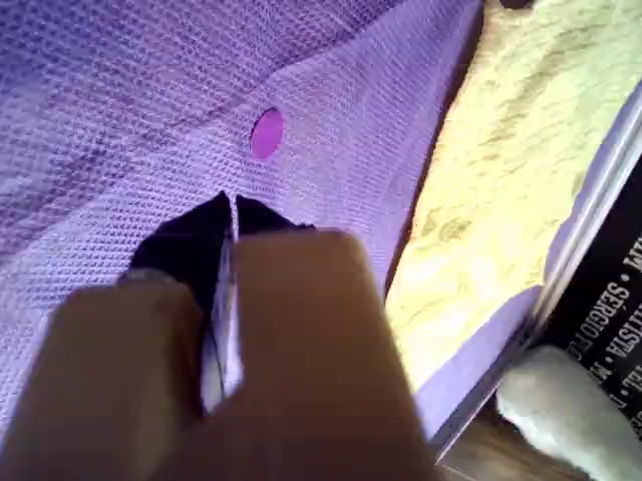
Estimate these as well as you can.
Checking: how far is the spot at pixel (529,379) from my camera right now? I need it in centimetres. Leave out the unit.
73.8

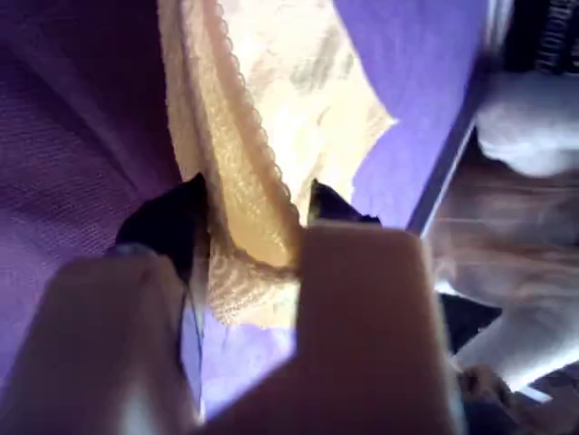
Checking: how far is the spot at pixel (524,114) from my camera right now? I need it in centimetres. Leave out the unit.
66.4

